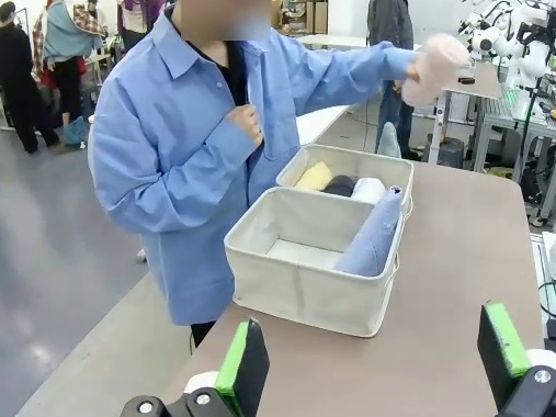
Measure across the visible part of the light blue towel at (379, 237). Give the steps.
True size ≈ 5.9 cm
Edge pixels: (363, 226), (390, 244)
Size in the image = √((390 − 363)² + (244 − 226)²) = 32 px
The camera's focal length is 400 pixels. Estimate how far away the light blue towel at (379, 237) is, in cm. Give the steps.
Distance = focal length × true size ÷ size in the image = 400 × 5.9 ÷ 32 = 73.8 cm
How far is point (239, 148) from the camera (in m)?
0.710
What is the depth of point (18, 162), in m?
3.210
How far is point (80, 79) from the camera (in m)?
3.098
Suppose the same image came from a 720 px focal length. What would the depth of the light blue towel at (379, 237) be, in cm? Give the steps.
Distance = focal length × true size ÷ size in the image = 720 × 5.9 ÷ 32 = 132.8 cm
